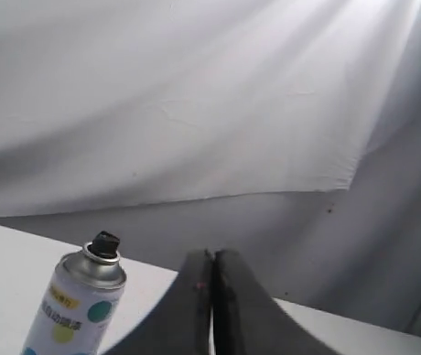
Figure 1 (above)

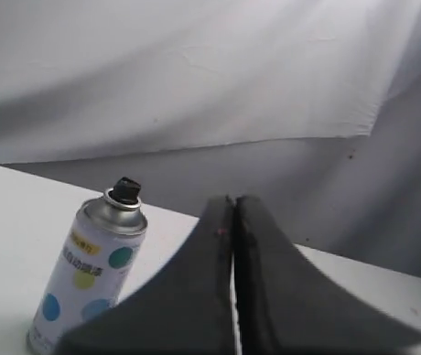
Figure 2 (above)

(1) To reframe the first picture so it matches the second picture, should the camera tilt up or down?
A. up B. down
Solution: B.
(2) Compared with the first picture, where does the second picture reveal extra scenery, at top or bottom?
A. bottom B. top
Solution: A.
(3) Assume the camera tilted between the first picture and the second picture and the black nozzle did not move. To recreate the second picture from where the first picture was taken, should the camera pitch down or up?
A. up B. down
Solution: B.
